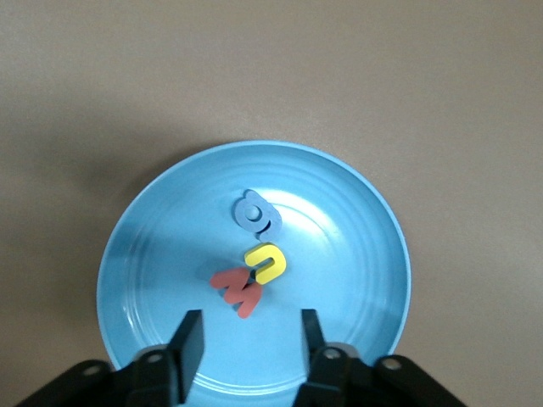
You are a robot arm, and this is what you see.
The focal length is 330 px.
Query: How far to go forward till I'm level with the blue letter at <257, 214>? Answer in millimeters. Return JSON.
Result: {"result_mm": 57}
Query: How far are the tips of the gripper jaws from the yellow letter at <278, 263>? Answer in millimeters. Return JSON.
Result: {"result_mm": 57}
Query: So how far away from us is the red letter at <237, 290> in this picture? Answer in millimeters. Return JSON.
Result: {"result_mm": 215}
Query: Could you work out how far sideways the hand needs to shift to line up with the red letter at <237, 290>? Answer in millimeters. Return JSON. Count right as positive.
Result: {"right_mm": -12}
